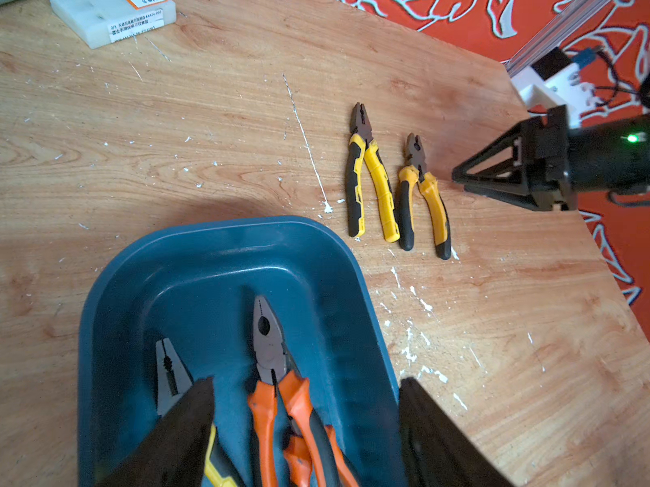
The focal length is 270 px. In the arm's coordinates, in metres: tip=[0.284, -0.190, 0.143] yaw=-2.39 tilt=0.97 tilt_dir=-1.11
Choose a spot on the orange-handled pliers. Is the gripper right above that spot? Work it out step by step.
Orange-handled pliers: pixel (310, 449)
Where the gripper would land: (236, 382)
Error right in the image ≈ 0.046 m
Error up in the image ≈ -0.036 m
Image right, in the arm's axes = (cos(yaw), sin(yaw)) = (cos(-2.39), sin(-2.39)) = (-0.731, -0.683)
Image up, in the arm's axes = (-sin(yaw), cos(yaw)) = (0.683, -0.731)
Move = error right · image right + error up · image up = 0.046 · (-0.731, -0.683) + (-0.036) · (0.683, -0.731) = (-0.058, -0.005) m
New position = tip + move = (0.284, -0.190) + (-0.058, -0.005) = (0.226, -0.195) m
Distance to move = √((-0.058)² + (-0.005)²) = 0.058 m
Lined up (within 0.02 m)? 0.058 ≥ 0.02, so no
